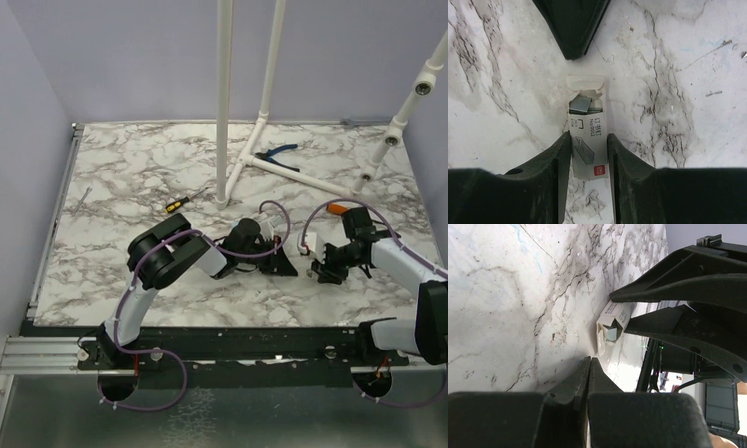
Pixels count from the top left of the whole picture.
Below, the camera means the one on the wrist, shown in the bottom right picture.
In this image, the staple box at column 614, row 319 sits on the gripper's right.
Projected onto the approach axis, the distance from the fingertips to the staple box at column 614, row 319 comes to 35 millimeters.
